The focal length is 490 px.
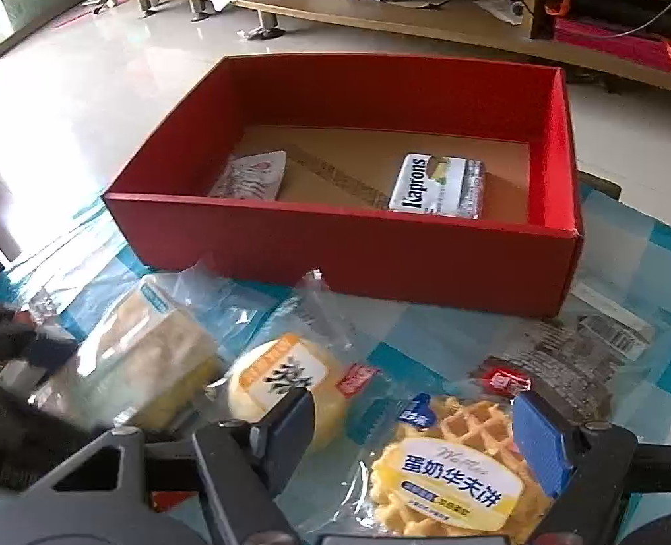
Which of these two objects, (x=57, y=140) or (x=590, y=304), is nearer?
(x=590, y=304)

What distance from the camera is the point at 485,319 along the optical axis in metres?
0.270

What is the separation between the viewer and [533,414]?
10.6 centimetres

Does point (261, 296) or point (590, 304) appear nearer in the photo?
point (590, 304)

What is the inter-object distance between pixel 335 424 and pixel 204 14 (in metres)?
1.573

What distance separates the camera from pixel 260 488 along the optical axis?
72mm

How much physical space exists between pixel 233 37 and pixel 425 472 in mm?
1349

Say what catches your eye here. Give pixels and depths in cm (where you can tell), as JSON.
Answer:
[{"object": "small white packet", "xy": [250, 174], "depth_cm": 36.0}, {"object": "red box", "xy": [355, 243], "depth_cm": 25.7}, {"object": "dark-printed packet", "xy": [573, 355], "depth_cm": 23.2}, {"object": "round bun", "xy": [289, 385]}, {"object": "waffle pack", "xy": [451, 477], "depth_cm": 18.0}]

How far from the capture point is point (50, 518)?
2.18 inches

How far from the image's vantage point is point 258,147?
40.9 cm

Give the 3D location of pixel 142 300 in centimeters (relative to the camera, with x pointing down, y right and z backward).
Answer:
(1.5, -11.1, -26.5)

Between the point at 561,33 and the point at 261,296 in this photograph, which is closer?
the point at 261,296

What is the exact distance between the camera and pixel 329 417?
22.4cm

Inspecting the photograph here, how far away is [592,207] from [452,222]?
0.532 feet

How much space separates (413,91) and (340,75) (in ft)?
0.197

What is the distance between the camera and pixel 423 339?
269 millimetres

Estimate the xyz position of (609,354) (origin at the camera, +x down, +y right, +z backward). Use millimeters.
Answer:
(44, 146, -232)

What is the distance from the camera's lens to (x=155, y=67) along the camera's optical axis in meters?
1.242
